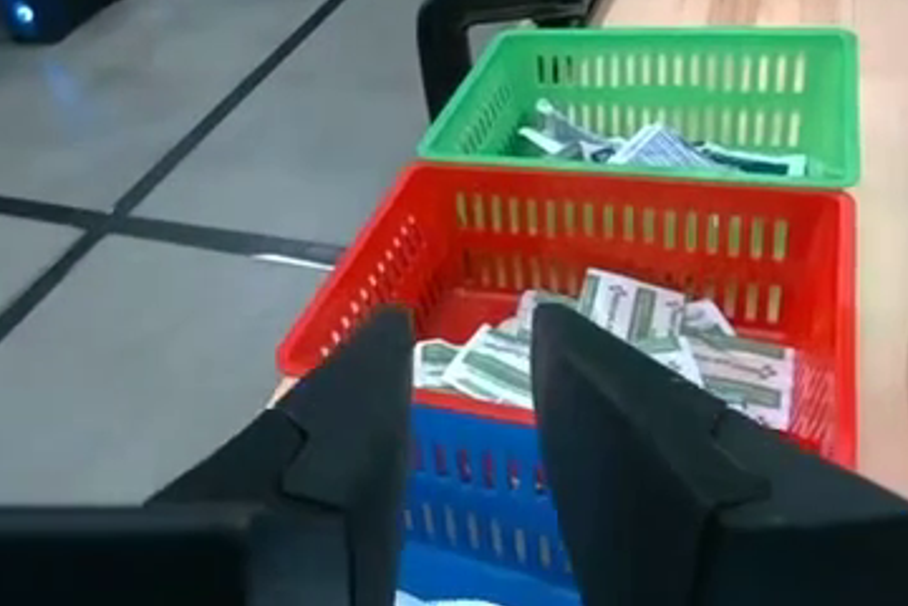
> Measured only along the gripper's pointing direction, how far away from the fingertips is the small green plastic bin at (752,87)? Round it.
roughly 0.25 m
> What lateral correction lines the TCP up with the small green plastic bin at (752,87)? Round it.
0.14 m right
